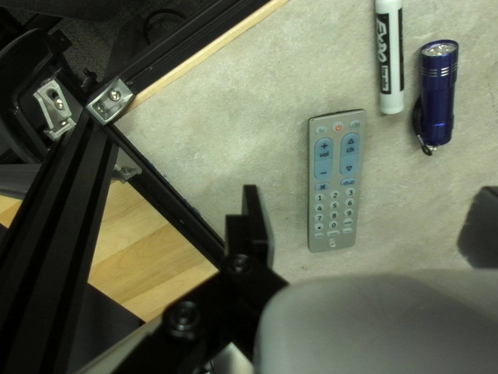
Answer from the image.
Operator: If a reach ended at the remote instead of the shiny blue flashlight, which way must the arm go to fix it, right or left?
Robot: right
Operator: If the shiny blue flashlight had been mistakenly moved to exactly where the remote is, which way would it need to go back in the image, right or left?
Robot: right
